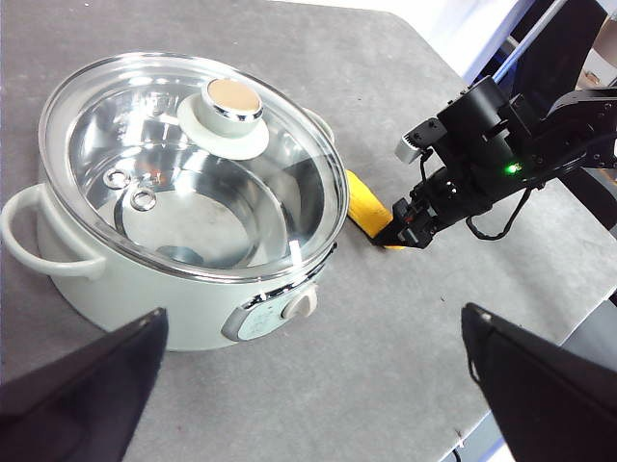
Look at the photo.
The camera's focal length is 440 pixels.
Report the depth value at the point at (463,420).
About 46.0 cm.
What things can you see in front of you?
A white pot with a clear lid, a yellow object, a black robotic gripper and a grey table.
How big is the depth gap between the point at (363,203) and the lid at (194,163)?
About 10.5 cm.
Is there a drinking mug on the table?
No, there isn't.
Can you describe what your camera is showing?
A white electric pot with a clear lid sits on a grey table, while a black robotic gripper on the right reaches down at a yellow object beside it.
